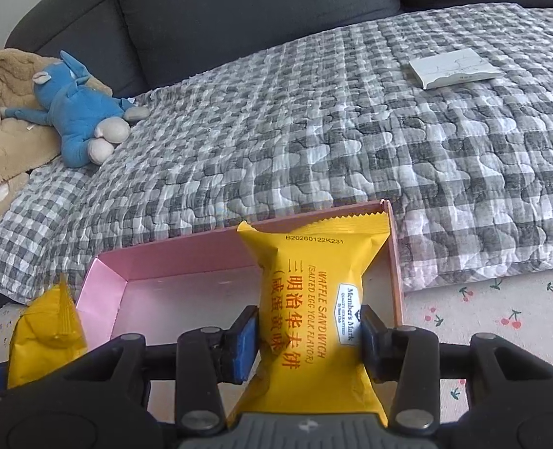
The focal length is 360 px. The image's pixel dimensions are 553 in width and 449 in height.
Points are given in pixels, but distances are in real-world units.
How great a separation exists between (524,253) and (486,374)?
0.185 m

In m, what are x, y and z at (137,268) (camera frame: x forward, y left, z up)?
(0.303, 0.123, -0.038)

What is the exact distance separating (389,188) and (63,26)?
0.948m

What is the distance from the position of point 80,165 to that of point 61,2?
0.569m

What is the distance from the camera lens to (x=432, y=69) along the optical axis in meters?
0.310

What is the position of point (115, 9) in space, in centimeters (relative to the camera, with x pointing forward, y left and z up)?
(68.4, 38.9, 50.3)

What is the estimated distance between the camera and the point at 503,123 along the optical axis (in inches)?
9.01

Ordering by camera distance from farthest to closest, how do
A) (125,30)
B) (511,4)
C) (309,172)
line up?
1. (125,30)
2. (511,4)
3. (309,172)

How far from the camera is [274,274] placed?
0.121 metres

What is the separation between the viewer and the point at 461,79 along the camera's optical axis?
0.275 metres

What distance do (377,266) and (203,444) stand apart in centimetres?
19.5

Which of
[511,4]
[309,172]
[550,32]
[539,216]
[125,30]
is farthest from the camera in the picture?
[125,30]

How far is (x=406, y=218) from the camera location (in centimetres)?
23.4

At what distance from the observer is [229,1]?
0.602 metres

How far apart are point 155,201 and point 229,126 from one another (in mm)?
131

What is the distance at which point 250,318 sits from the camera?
0.120 meters

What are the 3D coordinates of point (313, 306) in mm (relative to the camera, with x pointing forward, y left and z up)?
(116, -12, -27)

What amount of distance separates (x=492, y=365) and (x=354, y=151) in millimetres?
220

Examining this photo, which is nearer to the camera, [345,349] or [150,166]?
[345,349]

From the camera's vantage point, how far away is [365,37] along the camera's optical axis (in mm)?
492

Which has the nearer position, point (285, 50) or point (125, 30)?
point (285, 50)

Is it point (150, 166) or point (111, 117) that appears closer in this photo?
point (150, 166)

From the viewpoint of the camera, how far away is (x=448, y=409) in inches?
6.85
